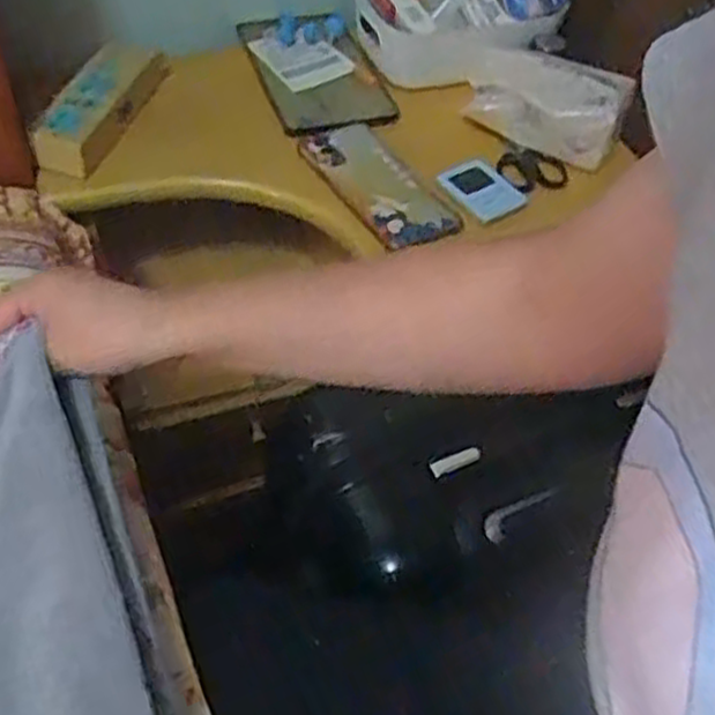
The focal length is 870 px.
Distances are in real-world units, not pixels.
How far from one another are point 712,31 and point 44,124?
601 millimetres

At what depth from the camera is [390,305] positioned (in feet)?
1.52

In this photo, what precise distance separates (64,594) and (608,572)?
0.25 meters

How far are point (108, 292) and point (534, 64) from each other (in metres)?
0.53

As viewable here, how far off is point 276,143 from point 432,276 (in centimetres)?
42.0

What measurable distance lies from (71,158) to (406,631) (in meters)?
0.49

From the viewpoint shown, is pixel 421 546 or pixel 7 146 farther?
pixel 7 146

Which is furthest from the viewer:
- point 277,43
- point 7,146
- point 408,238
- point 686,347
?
point 7,146

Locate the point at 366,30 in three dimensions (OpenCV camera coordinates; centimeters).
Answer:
(1.1, -37.2, 97.6)

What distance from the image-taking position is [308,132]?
831 mm

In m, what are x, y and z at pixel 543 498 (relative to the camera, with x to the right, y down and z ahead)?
(0.139, 0.106, 0.663)

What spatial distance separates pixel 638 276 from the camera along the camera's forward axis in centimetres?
42.1

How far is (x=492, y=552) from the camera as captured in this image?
662 millimetres

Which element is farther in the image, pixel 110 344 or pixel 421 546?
pixel 421 546

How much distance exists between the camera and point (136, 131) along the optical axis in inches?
31.74

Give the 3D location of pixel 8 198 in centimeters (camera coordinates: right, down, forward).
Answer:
(-28.9, -13.2, 70.5)

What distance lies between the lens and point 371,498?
0.69 metres

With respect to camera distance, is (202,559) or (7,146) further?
(7,146)

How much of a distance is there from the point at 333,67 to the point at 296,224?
23.0 cm

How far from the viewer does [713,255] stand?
291 millimetres

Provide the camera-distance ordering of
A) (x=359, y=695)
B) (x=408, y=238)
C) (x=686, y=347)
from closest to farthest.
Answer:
(x=686, y=347), (x=359, y=695), (x=408, y=238)

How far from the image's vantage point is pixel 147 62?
34.41 inches

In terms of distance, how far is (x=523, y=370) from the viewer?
18.17 inches
